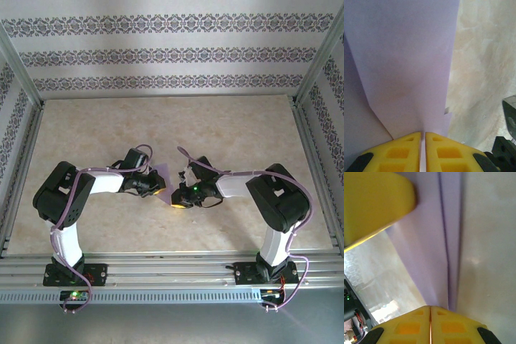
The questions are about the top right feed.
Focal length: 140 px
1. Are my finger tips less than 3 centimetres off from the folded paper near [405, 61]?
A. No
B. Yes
A
